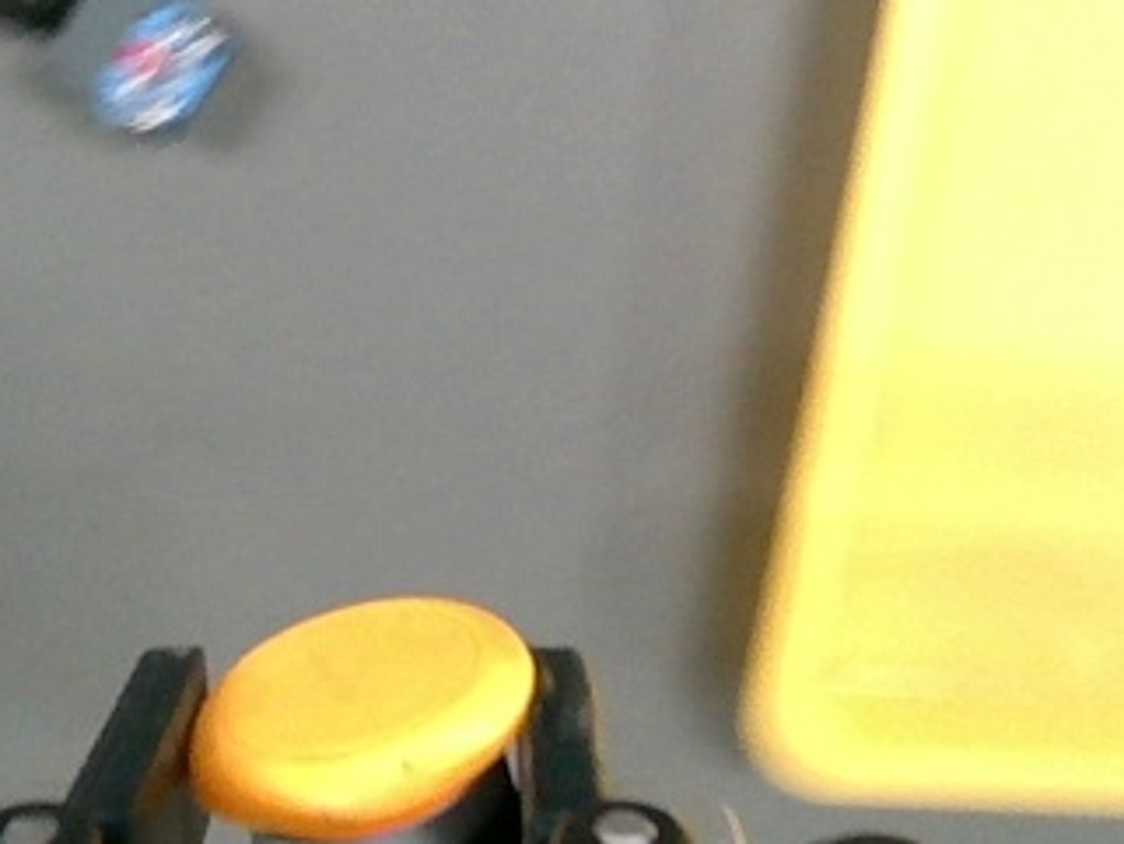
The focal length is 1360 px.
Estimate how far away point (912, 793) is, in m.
0.429
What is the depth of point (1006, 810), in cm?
46.9
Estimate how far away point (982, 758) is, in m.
0.434
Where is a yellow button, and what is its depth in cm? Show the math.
Position in the image: (376, 709)
Endpoints: (194, 776), (530, 664)
Apparent size = sqrt((530 - 194)^2 + (776 - 664)^2) = 354 px
Actual size ≈ 3.8 cm
Depth = focal length * actual size / apparent size = 1360 * 3.8 / 354 = 14.6 cm
